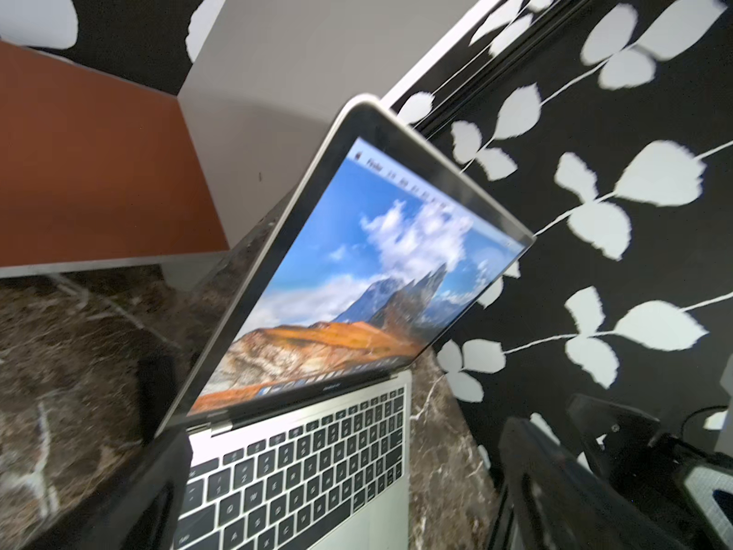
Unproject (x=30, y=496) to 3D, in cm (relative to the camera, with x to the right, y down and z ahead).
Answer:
(-22.1, 13.7, 18.5)

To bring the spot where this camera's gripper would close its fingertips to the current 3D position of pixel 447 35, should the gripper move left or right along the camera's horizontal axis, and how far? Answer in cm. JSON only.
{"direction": "right", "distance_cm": 4.5}

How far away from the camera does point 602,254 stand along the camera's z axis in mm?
604

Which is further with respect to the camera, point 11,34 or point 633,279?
point 633,279

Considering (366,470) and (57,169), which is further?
(366,470)

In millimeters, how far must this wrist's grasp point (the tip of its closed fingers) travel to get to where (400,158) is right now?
102

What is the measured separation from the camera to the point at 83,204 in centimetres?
17.0

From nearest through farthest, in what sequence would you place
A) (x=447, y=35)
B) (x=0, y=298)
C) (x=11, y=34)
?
1. (x=447, y=35)
2. (x=0, y=298)
3. (x=11, y=34)

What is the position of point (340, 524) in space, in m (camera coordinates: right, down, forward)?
(-0.026, 0.224, 0.301)

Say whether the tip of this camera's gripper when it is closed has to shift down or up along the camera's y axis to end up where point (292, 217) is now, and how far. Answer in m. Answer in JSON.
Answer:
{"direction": "up", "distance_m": 0.069}

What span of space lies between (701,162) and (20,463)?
0.874 metres

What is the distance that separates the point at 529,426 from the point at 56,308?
33.1 cm

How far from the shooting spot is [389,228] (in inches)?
6.32

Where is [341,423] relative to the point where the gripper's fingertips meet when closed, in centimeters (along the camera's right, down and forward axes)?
(-1.7, 8.5, 20.3)

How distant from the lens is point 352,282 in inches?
6.99

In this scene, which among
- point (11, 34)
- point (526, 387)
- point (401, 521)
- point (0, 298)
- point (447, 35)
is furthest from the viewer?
point (526, 387)

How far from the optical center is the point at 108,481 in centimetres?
6.3

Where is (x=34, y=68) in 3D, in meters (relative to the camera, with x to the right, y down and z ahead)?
(-0.215, -0.125, 0.176)

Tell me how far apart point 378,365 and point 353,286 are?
0.171 metres

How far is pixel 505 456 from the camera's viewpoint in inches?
3.84

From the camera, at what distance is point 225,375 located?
168 millimetres

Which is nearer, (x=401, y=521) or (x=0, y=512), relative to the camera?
(x=401, y=521)

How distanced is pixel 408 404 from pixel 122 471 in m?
0.371

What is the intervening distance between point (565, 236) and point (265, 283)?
658mm

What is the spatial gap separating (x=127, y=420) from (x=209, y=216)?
17.3cm

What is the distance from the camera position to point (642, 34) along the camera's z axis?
55.3 cm

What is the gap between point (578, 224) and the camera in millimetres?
619
